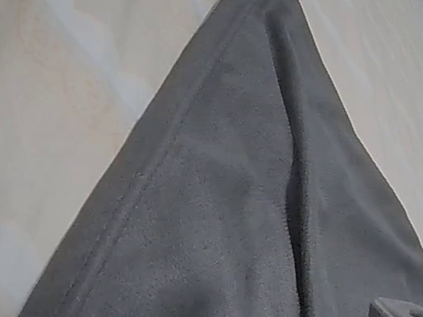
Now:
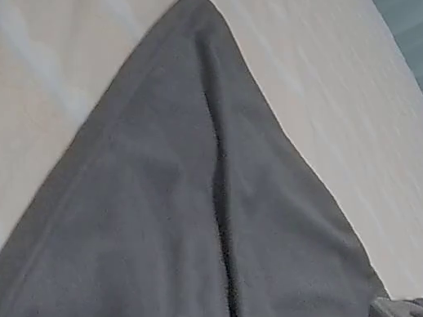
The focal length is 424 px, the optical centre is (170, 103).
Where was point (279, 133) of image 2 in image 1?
[350, 132]
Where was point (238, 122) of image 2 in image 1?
[314, 121]
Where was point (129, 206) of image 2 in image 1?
[196, 225]
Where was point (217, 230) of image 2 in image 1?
[292, 250]
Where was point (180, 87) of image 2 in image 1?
[253, 76]
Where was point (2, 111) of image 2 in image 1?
[40, 101]
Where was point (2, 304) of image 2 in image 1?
out of view
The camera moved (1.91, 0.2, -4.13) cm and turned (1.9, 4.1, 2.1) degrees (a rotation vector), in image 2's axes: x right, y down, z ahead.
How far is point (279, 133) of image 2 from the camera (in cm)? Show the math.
In image 1: (350, 132)
Lens distortion: too large to triangulate
Estimated depth ≈ 32.8 cm
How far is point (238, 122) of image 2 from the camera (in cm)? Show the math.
In image 1: (314, 121)
Lens distortion: too large to triangulate
Estimated depth ≈ 28.1 cm
